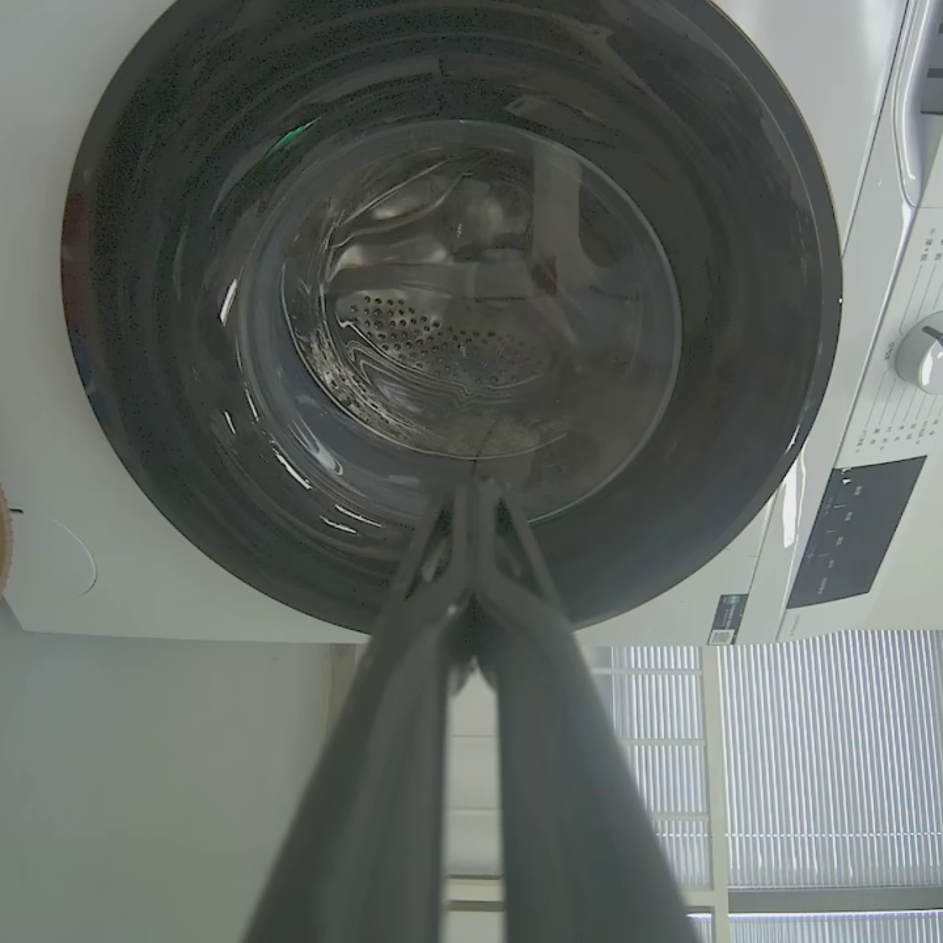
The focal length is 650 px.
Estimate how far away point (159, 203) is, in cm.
38.2
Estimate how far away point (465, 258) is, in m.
0.465
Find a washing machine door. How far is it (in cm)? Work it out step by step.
Location: (779, 328)
Opposite edges: (67, 316), (838, 316)
Apparent span = 838 − 67 = 771 px
Real span ≈ 49.4 cm
Distance = focal length × real span ÷ apparent span = 650 × 49.4 ÷ 771 = 41.6 cm
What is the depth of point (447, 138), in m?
0.403
